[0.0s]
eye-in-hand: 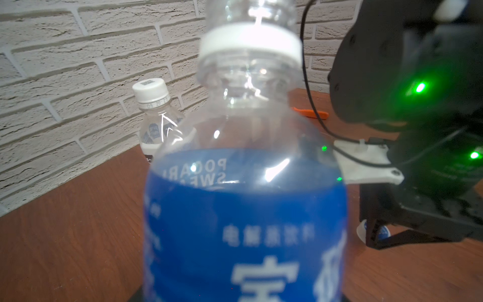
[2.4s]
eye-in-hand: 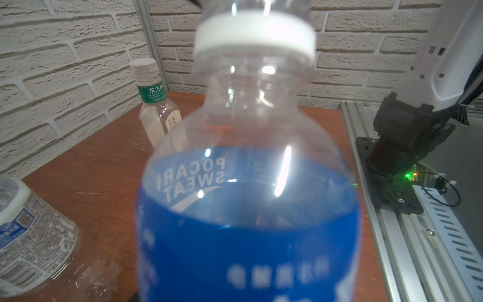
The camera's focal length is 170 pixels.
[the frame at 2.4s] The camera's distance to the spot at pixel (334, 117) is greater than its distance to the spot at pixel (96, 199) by 19.4 centimetres.
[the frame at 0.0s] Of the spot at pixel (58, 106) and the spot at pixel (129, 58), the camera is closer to the spot at pixel (58, 106).
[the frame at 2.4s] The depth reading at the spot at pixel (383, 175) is 33.5 centimetres.
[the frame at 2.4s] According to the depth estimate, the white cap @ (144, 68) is 25.8 centimetres from the camera.
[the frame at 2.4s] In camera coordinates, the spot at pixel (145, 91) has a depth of 27.6 centimetres.
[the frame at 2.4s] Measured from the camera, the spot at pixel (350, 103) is 57.3 centimetres away.
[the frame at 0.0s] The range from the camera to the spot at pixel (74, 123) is 42.9 centimetres.
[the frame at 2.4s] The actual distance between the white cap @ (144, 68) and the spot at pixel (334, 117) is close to 51.9 centimetres.
